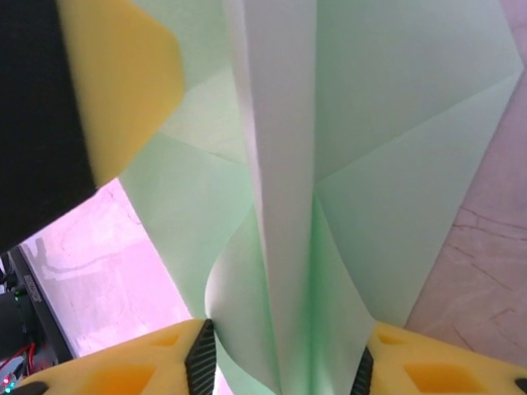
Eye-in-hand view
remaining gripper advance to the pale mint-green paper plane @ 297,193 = 0.02 m
